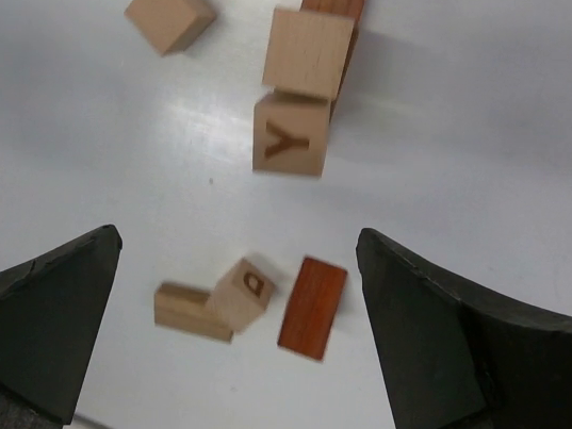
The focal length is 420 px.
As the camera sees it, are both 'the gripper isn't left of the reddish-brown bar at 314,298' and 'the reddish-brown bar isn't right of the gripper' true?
No.

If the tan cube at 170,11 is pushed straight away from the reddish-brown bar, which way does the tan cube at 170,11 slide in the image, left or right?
Left.

